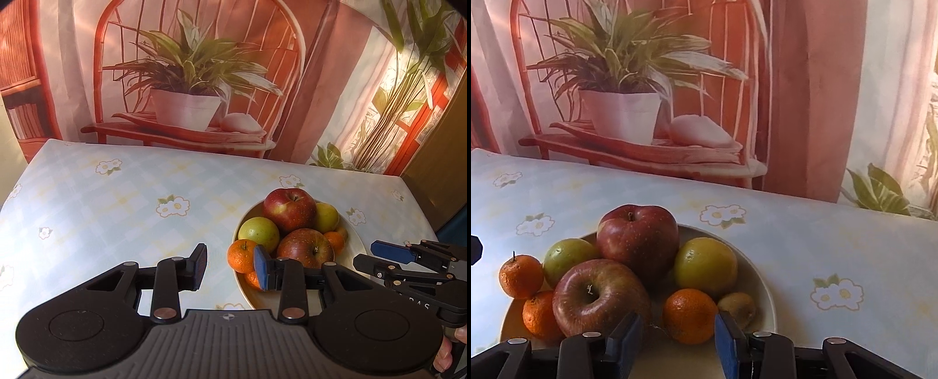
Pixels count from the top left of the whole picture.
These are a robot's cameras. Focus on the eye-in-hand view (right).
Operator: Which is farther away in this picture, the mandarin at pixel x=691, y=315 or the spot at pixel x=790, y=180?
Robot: the spot at pixel x=790, y=180
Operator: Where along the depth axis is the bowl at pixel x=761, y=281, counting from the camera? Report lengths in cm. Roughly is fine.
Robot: 23 centimeters
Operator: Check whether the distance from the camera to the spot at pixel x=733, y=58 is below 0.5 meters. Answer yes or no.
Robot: yes
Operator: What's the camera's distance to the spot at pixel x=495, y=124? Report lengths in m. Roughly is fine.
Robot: 0.59 meters
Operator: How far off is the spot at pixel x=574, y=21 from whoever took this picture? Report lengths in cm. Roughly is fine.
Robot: 42 centimeters
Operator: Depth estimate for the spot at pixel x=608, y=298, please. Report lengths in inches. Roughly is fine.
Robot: 7 inches
